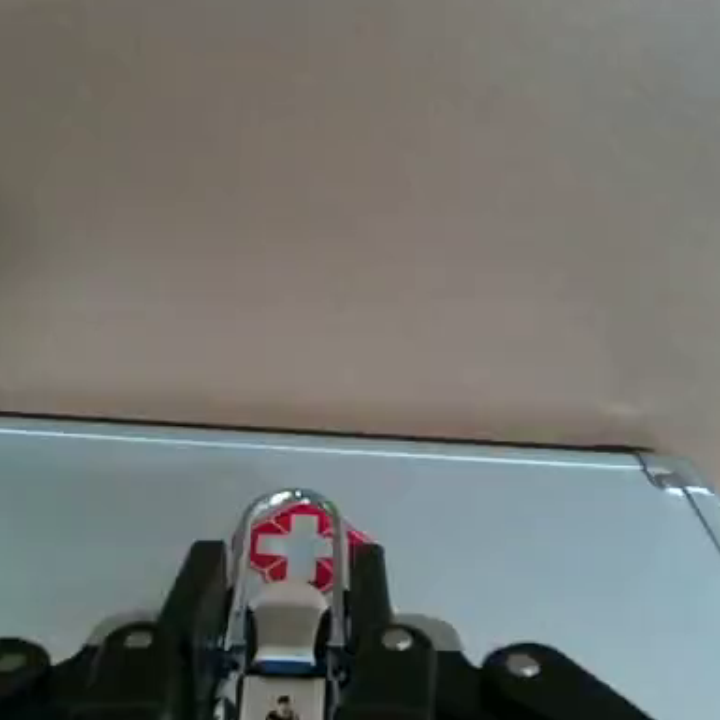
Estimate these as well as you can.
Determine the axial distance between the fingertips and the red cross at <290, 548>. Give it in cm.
That'd be 2.2cm.
